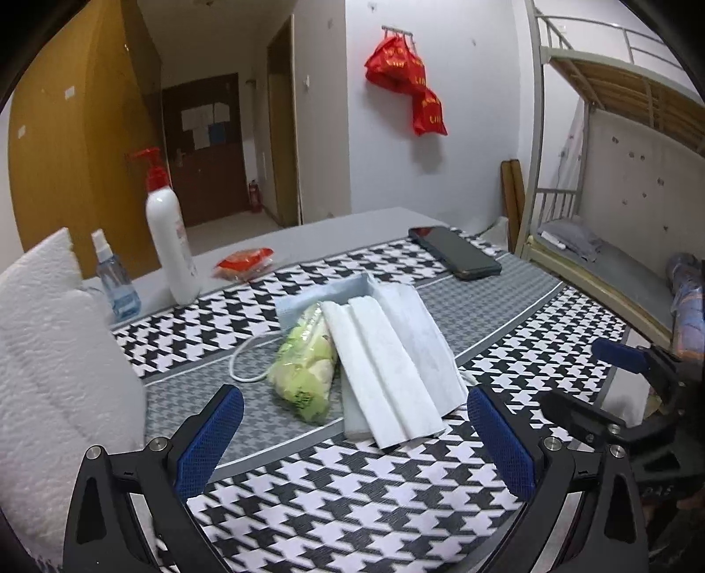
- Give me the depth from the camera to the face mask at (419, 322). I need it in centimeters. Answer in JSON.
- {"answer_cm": 21.6}
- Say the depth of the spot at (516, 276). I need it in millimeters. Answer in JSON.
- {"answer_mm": 338}
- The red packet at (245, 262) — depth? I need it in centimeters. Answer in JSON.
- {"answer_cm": 33.4}
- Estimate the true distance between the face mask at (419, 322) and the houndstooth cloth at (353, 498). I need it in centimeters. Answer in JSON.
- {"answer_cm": 14.2}
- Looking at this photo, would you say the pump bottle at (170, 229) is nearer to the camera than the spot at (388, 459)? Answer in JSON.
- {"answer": false}
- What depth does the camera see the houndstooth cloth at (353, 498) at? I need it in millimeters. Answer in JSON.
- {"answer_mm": 132}
